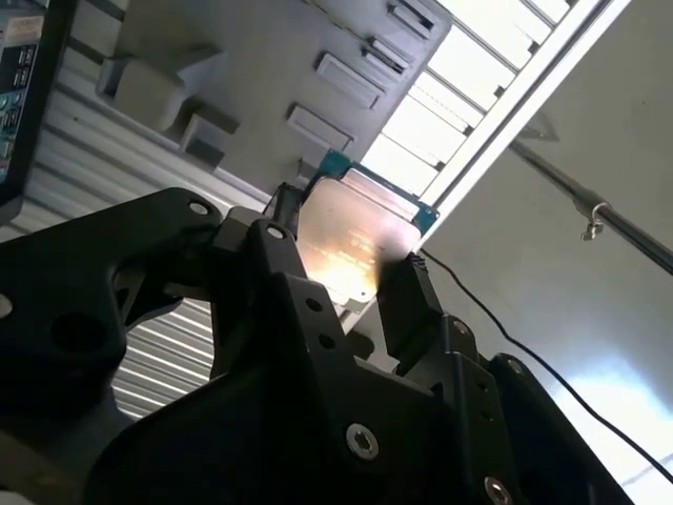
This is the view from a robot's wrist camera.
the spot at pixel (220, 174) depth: 39.1 cm
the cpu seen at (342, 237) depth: 14.2 cm
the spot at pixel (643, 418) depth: 193.2 cm
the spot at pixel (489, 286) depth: 151.3 cm
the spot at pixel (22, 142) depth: 35.0 cm
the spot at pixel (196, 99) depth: 34.8 cm
